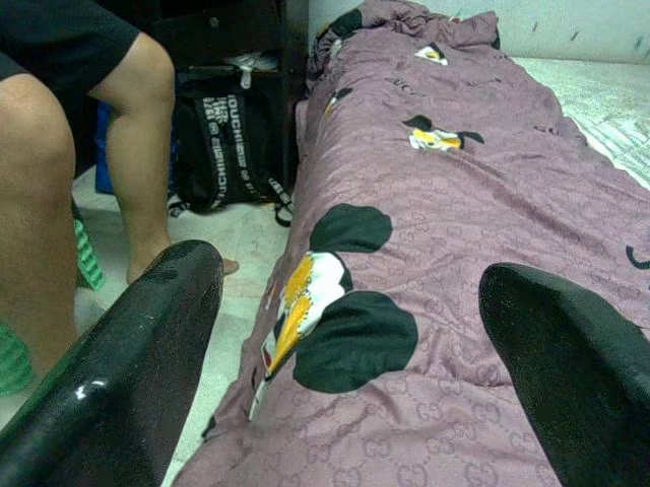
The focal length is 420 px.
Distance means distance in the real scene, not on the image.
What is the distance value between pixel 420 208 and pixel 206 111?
0.77 metres

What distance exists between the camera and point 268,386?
341mm

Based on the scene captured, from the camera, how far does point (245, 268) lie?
3.288ft

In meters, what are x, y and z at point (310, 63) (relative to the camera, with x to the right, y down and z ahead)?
(-0.050, -0.541, 1.252)

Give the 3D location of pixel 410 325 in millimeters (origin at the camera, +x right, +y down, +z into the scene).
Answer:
(64, 64, 311)

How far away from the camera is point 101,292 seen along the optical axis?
3.007 feet

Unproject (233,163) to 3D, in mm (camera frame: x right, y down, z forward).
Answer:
(-253, -209, 1114)

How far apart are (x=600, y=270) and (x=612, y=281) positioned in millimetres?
17

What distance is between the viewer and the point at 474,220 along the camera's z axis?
449 millimetres

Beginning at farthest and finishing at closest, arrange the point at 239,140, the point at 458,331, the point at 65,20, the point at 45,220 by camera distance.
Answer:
the point at 239,140, the point at 65,20, the point at 45,220, the point at 458,331

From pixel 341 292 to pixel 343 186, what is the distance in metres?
0.20

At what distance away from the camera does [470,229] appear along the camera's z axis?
431mm

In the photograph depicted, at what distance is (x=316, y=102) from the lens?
1.03m

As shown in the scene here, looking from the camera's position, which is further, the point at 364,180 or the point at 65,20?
the point at 65,20

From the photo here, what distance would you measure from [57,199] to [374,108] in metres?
0.52

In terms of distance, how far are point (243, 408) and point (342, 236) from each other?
38.7 centimetres

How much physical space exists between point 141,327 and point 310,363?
0.863 feet

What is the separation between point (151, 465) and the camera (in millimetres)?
67

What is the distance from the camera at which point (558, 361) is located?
2.82 inches

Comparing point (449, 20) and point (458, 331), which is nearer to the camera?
point (458, 331)

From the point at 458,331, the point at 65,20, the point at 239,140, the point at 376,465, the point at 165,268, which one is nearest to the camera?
the point at 165,268

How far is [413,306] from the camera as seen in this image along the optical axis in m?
0.33

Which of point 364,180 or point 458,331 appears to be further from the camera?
point 364,180
